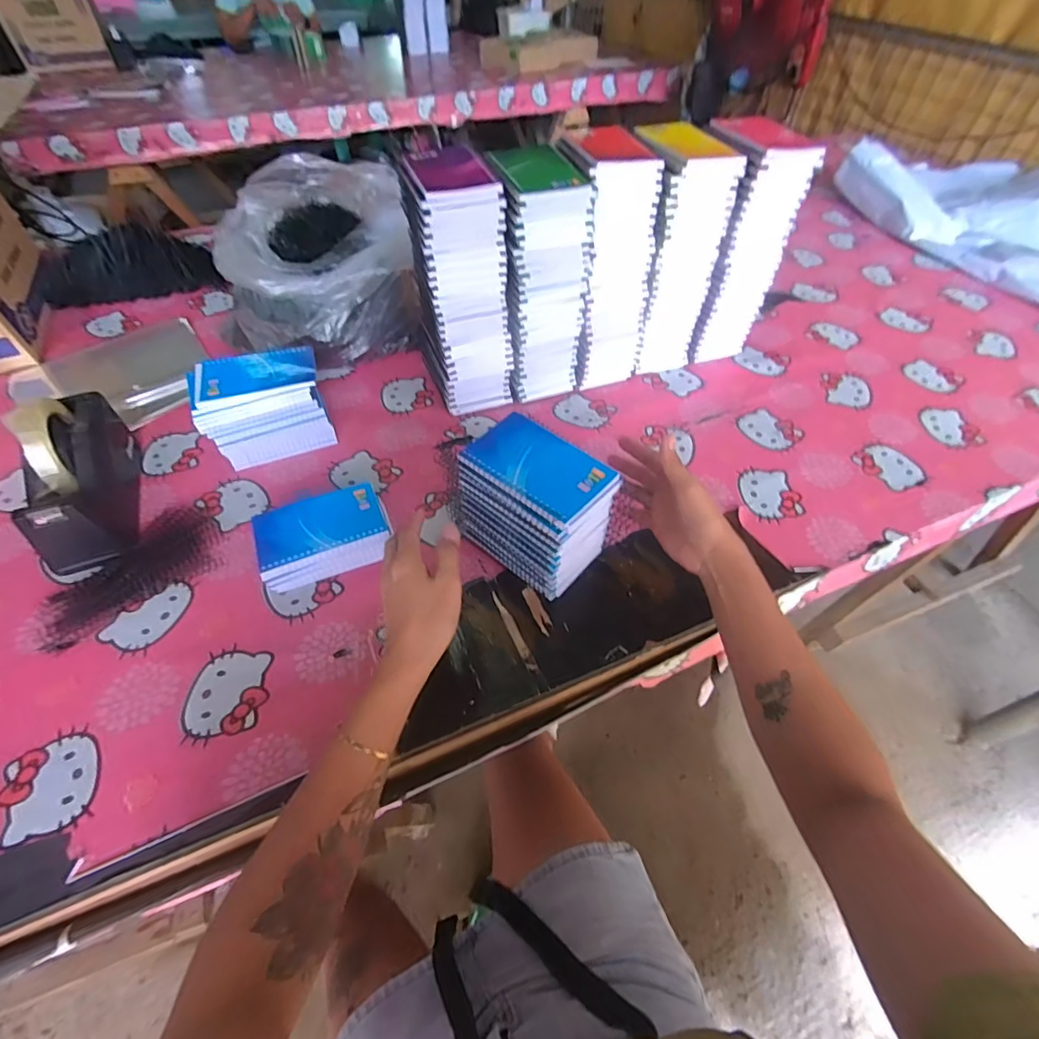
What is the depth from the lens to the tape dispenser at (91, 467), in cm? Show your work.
Edge pixels: (74, 395), (74, 577)
Real span across the line of sight ≈ 20.3 cm
Span in pixels = 577 − 395 = 182 px
Focal length ≈ 510 px
Distance = focal length × real span ÷ span in pixels = 510 × 20.3 ÷ 182 = 56.9 cm
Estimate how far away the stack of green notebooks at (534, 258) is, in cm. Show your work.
Edge pixels: (535, 146), (561, 394)
Real span across the line of sight ≈ 32.3 cm
Span in pixels = √((561 − 535)² + (394 − 146)²) = 249 px
Distance = focal length × real span ÷ span in pixels = 510 × 32.3 ÷ 249 = 66.2 cm
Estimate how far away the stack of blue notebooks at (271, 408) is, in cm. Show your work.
Edge pixels: (193, 424), (318, 390)
Real span across the line of sight ≈ 16.6 cm
Span in pixels = √((318 − 193)² + (424 − 390)²) = 130 px
Distance = focal length × real span ÷ span in pixels = 510 × 16.6 ÷ 130 = 65.1 cm
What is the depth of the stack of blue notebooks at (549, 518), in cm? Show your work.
Edge pixels: (463, 446), (602, 550)
Real span across the line of sight ≈ 18.0 cm
Span in pixels = √((602 − 463)² + (550 − 446)²) = 174 px
Distance = focal length × real span ÷ span in pixels = 510 × 18.0 ÷ 174 = 52.8 cm
